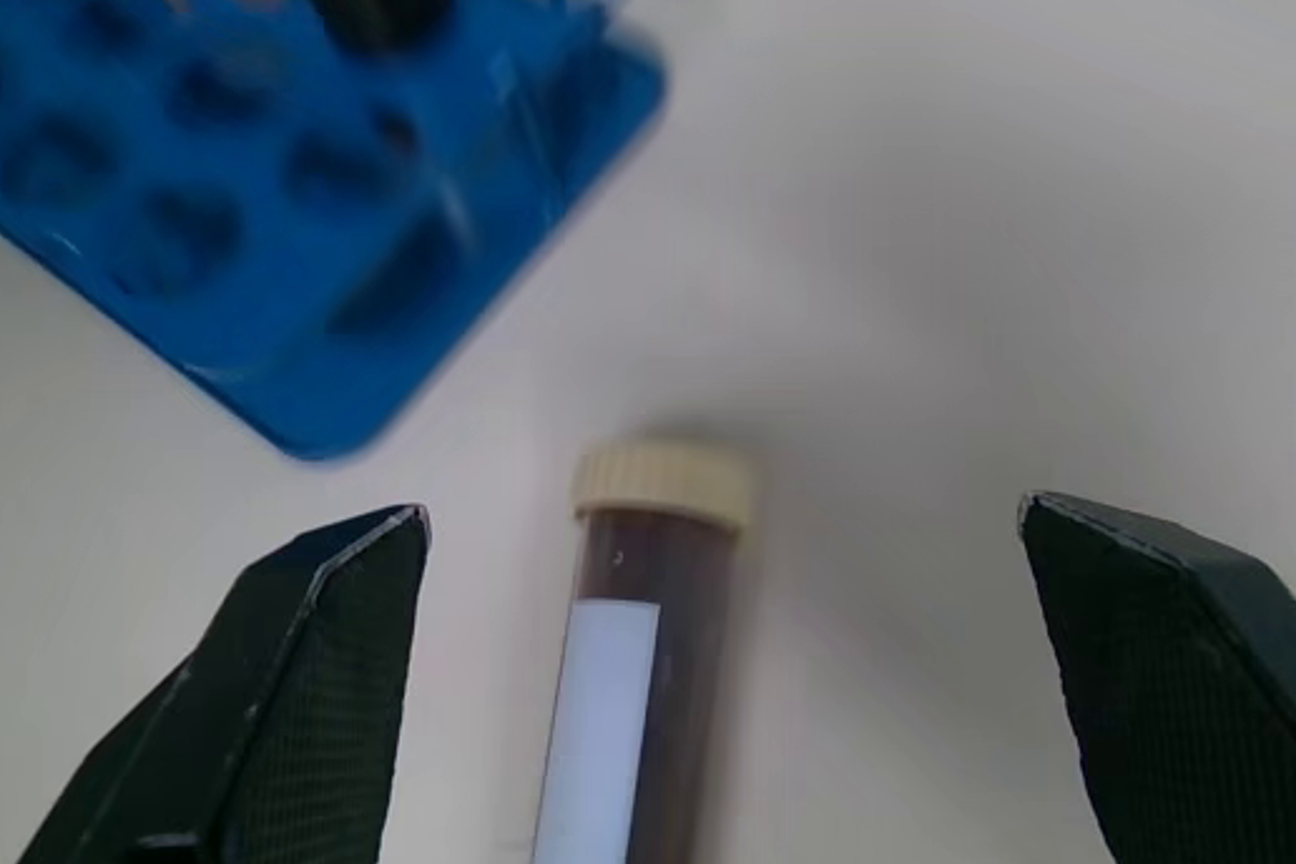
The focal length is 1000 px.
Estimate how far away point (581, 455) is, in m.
0.206
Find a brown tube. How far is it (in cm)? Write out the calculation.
Pixel: (609, 797)
Edge pixels: (550, 744), (702, 763)
Size in pixels = sqrt((702 - 550)^2 + (763 - 744)^2) = 153 px
Actual size ≈ 2.7 cm
Depth = focal length * actual size / size in pixels = 1000 * 2.7 / 153 = 17.6 cm
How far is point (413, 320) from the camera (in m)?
0.227
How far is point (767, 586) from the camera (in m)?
0.192
